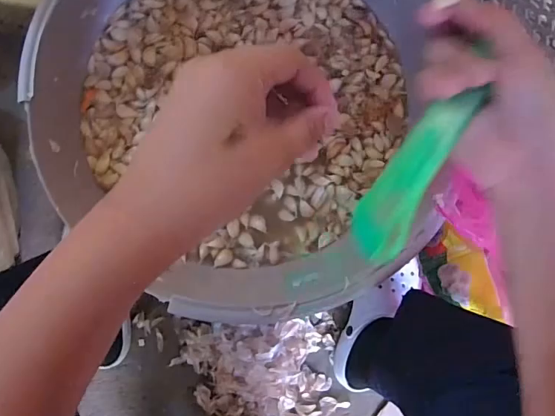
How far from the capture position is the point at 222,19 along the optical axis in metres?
0.619

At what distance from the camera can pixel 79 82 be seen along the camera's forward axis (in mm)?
552

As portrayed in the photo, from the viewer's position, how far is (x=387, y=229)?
23.7cm

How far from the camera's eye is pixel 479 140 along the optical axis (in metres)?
0.206

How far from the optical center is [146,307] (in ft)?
2.127

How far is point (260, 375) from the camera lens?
2.040 ft

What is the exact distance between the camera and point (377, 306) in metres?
0.640

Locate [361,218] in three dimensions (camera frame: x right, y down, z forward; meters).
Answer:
(0.045, 0.005, 0.246)

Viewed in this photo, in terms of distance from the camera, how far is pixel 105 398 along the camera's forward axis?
2.069ft

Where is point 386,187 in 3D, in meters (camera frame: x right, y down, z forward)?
(0.058, -0.011, 0.239)

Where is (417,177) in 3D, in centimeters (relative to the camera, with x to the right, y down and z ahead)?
(7.2, -1.6, 23.0)

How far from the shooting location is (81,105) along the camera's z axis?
1.833 ft
